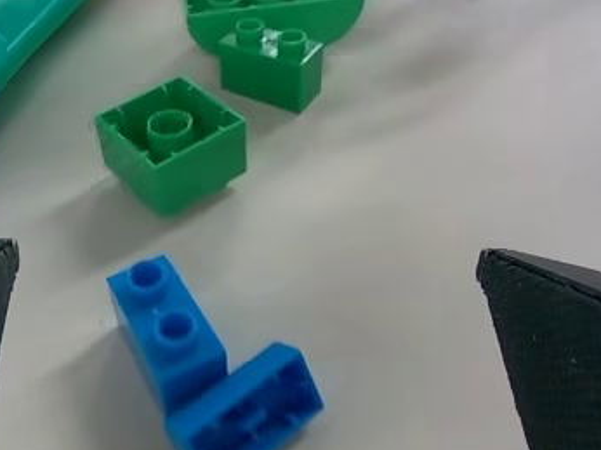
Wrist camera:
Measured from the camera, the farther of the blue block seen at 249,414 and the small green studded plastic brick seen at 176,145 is the small green studded plastic brick.
